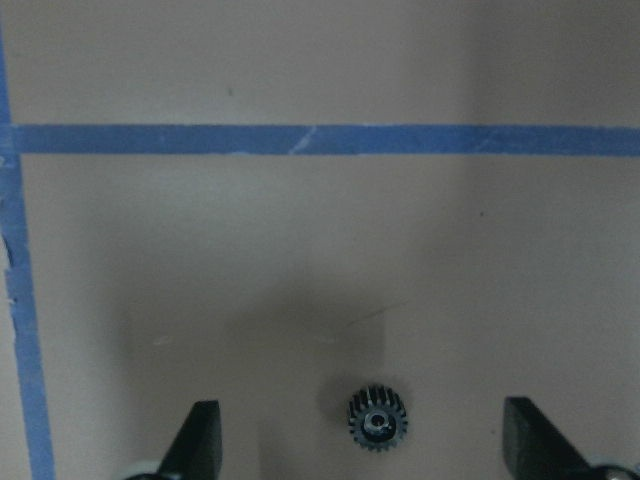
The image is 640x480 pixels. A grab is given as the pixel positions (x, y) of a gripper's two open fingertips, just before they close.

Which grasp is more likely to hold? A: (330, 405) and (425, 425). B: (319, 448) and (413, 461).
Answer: A

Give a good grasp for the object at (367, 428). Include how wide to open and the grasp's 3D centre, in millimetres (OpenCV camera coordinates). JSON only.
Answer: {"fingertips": [[321, 425], [435, 405]], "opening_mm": 44, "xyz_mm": [21, 66, 177]}

